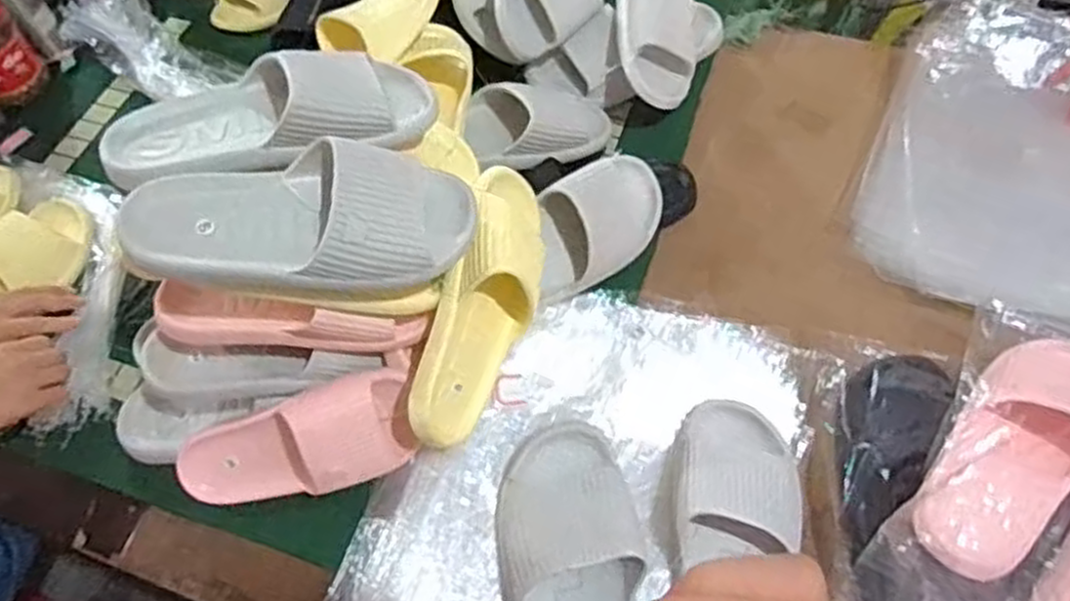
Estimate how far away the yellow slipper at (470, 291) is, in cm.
71.3
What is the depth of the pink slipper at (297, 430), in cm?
71.6
